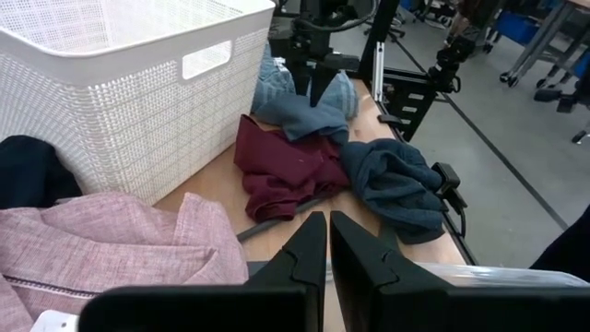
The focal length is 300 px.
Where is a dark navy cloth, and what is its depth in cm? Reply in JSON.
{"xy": [394, 181], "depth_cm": 42.4}
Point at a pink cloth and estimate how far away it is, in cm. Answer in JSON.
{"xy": [88, 245], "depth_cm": 25.6}
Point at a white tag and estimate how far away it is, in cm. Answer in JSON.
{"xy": [56, 318], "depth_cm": 21.9}
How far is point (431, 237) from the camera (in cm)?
40.3
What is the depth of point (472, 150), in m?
2.560
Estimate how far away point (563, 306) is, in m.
0.035
